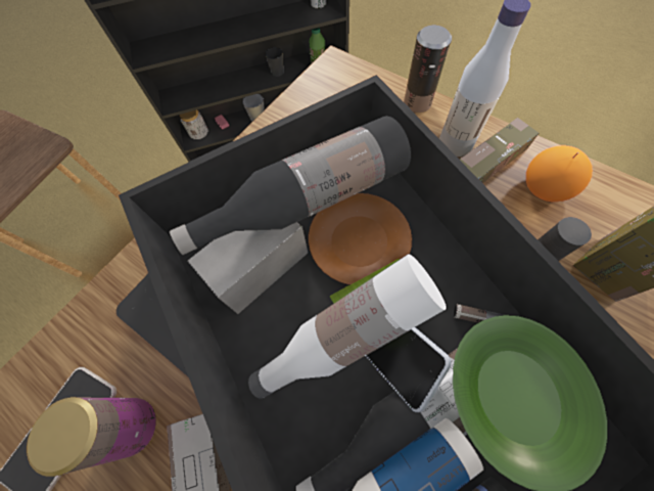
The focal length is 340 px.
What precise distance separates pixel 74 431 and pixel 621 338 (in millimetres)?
541

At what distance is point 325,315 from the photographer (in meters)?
0.341

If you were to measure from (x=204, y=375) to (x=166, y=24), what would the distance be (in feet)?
4.342

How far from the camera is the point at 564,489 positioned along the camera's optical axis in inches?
11.77

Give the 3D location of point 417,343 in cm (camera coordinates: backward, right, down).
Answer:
(-37.2, 10.0, 10.8)

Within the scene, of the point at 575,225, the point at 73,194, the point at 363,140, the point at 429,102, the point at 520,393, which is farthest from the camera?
the point at 73,194

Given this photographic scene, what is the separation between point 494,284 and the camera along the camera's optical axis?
1.590 feet

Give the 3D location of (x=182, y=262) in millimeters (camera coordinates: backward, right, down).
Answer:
(-519, -223, 26)

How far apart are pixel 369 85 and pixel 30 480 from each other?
0.672 meters

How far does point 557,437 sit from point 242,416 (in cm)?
33.3

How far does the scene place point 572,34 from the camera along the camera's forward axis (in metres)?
2.061

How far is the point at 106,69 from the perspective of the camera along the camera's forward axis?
2.104 metres

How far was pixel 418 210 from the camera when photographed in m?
0.541

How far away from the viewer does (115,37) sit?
1078 mm

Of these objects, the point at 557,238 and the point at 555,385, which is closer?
the point at 555,385

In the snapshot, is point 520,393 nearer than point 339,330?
No

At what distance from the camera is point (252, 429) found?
410 mm
